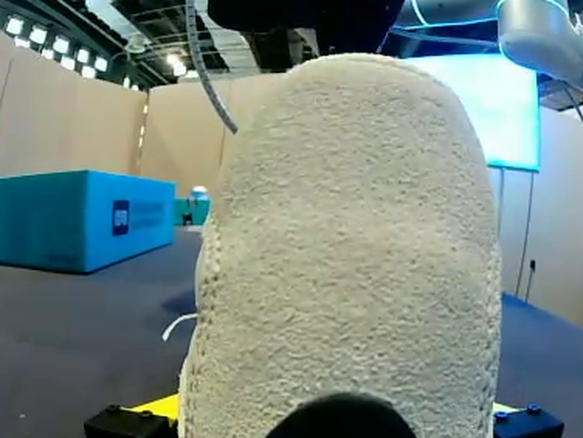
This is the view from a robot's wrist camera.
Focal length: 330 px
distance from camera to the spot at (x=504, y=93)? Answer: Roughly 1.37 meters from the viewpoint.
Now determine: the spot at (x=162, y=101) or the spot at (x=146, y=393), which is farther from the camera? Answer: The spot at (x=162, y=101) is the more distant one.
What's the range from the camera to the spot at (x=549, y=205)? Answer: It's 1.95 meters away.
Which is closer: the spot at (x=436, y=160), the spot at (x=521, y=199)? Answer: Pretty sure it's the spot at (x=436, y=160).
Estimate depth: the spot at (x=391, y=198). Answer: 0.07 meters.
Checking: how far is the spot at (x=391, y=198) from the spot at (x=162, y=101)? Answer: Around 3.03 meters.
